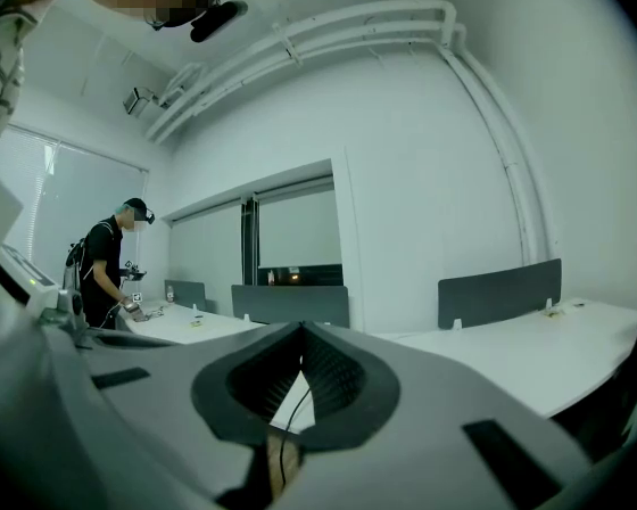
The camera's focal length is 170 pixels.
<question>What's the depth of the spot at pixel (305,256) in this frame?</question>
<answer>122.0 centimeters</answer>
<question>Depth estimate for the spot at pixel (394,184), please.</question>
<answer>87.2 centimeters</answer>
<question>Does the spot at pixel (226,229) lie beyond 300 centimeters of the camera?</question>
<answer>nope</answer>
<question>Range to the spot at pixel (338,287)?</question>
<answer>86.2 centimeters</answer>
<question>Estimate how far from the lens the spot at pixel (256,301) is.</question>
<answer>103.3 centimeters</answer>
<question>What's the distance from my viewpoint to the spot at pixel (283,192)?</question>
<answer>127.9 centimeters</answer>
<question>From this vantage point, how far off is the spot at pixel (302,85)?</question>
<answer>107.2 centimeters</answer>
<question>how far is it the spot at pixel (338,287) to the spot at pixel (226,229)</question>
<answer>113.7 centimeters</answer>
